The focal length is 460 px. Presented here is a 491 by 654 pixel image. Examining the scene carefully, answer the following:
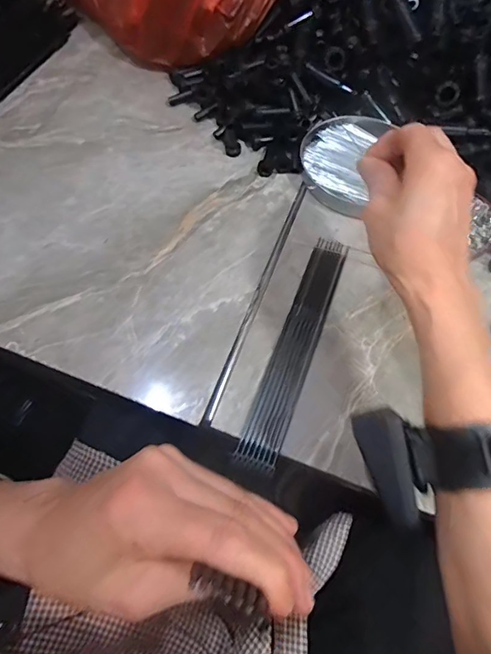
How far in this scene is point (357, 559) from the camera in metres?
0.507

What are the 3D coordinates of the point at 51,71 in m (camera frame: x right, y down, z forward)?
(-0.238, -0.314, 0.549)

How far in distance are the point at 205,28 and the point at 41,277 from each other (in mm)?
336

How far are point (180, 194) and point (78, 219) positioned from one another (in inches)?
4.31

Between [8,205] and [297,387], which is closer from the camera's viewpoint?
[297,387]

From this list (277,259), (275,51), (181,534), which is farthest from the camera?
(275,51)

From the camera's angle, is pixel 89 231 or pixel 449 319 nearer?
pixel 449 319

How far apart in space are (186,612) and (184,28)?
651 millimetres

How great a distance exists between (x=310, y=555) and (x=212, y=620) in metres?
0.127

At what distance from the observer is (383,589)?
0.476 m

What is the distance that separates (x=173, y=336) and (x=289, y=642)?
32.9 centimetres

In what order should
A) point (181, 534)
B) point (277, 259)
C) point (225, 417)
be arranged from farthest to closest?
point (277, 259), point (225, 417), point (181, 534)

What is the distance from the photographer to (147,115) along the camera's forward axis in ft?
1.710

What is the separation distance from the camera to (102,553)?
19.6 centimetres

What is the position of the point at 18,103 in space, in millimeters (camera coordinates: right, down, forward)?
(-268, -264, 531)

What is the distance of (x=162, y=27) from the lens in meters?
0.495

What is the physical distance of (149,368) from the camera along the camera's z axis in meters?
0.423

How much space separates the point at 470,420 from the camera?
257mm

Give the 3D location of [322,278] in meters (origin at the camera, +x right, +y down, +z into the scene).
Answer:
(0.076, -0.048, 0.446)

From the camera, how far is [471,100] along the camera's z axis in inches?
18.17

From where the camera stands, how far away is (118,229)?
0.473 meters

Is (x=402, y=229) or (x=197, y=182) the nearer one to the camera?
(x=402, y=229)

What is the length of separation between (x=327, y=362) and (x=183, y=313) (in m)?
0.143
